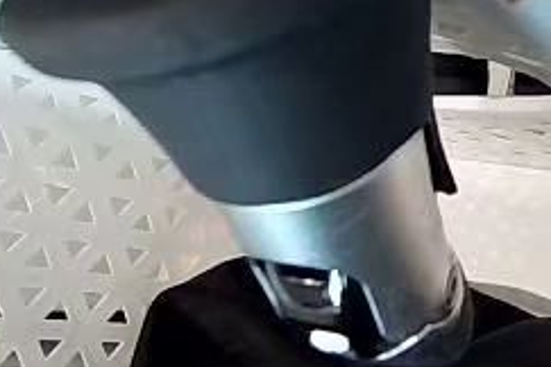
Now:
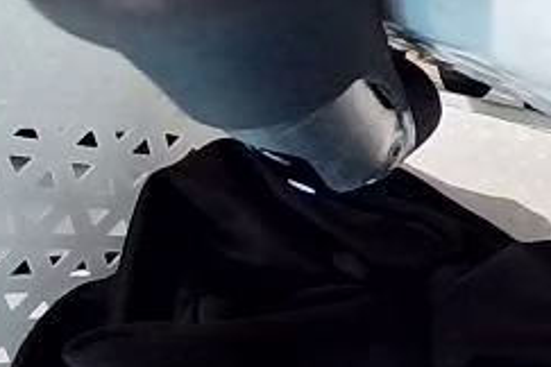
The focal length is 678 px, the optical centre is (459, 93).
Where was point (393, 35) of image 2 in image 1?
on the gripper
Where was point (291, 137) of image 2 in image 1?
on the gripper
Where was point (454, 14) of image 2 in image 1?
moved
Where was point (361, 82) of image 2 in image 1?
on the gripper
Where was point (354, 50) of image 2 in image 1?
on the gripper
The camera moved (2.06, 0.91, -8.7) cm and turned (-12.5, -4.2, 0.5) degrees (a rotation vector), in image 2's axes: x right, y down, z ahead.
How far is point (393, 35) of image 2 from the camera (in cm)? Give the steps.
In image 1: it moves with the camera, so can't triangulate
Depth ≈ 8.4 cm
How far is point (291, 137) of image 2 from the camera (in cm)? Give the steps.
In image 1: it moves with the camera, so can't triangulate
Depth ≈ 7.7 cm
